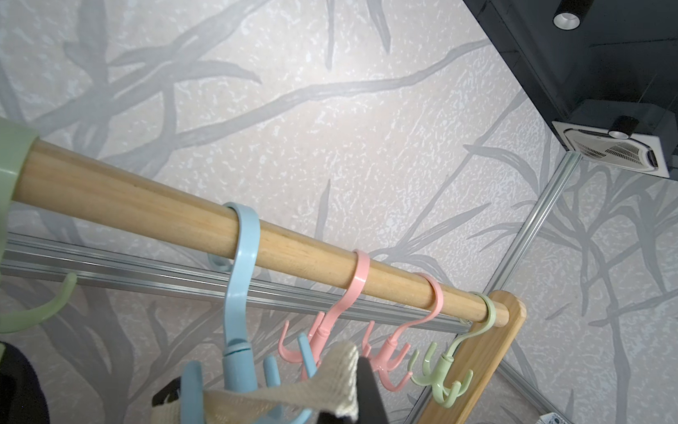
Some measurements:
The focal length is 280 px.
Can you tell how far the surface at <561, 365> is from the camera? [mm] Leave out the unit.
656

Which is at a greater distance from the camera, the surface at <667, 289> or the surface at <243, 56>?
surface at <667, 289>

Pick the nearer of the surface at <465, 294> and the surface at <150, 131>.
surface at <465, 294>

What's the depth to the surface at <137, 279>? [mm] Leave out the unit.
372

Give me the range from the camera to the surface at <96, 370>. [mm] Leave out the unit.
423

